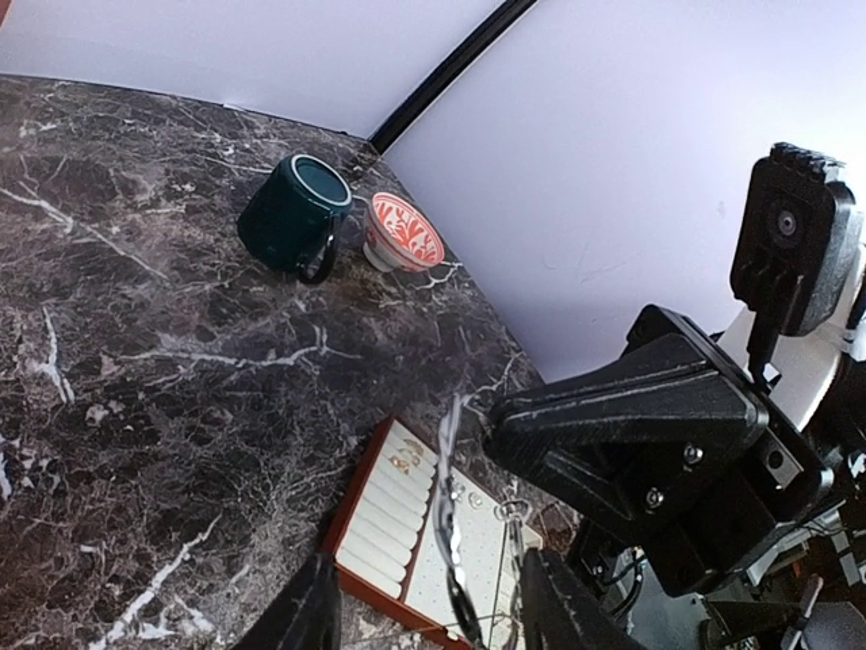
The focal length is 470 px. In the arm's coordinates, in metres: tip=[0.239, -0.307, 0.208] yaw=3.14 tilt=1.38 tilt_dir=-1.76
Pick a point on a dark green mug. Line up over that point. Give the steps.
Dark green mug: at (290, 224)
Going straight down, the gripper lands at: (177, 640)
Offset right in the image ≈ -0.034 m, after correcting for the viewing angle (in raw pixels, the point is right of the landing spot)
Offset up in the image ≈ 0.328 m
Image right, in the arm's axes = (cos(yaw), sin(yaw)) = (cos(3.14), sin(3.14)) = (-1.000, 0.002)
Image up, in the arm's axes = (-sin(yaw), cos(yaw)) = (-0.002, -1.000)
Move = offset right × image right + offset up × image up = -0.034 × (-1.000, 0.002) + 0.328 × (-0.002, -1.000) = (0.033, -0.328) m
Goal = tip + move = (0.239, -0.307) + (0.033, -0.328) = (0.272, -0.635) m
Distance to move = √(0.033² + (-0.328)²) = 0.330 m
Lined up already (within 0.02 m)? 0.330 ≥ 0.02, so no
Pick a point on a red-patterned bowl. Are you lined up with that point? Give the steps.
Red-patterned bowl: at (401, 251)
Going straight down, the gripper lands at: (177, 640)
Offset right in the image ≈ 0.090 m
Offset up in the image ≈ 0.411 m
Image right, in the arm's axes = (cos(yaw), sin(yaw)) = (cos(3.14), sin(3.14)) = (-1.000, 0.002)
Image up, in the arm's axes = (-sin(yaw), cos(yaw)) = (-0.002, -1.000)
Move = offset right × image right + offset up × image up = 0.090 × (-1.000, 0.002) + 0.411 × (-0.002, -1.000) = (-0.091, -0.411) m
Goal = tip + move = (0.239, -0.307) + (-0.091, -0.411) = (0.148, -0.718) m
Distance to move = √((-0.091)² + (-0.411)²) = 0.421 m
Lined up (within 0.02 m)? 0.421 ≥ 0.02, so no
